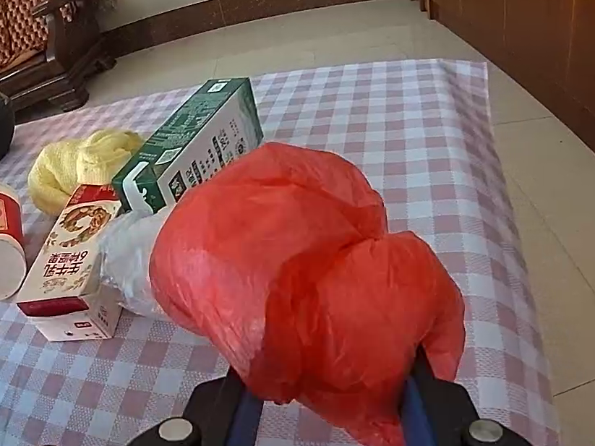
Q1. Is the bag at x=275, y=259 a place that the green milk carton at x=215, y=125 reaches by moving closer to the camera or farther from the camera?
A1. Closer

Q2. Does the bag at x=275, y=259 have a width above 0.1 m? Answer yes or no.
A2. No

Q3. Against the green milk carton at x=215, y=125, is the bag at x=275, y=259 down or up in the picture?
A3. Down

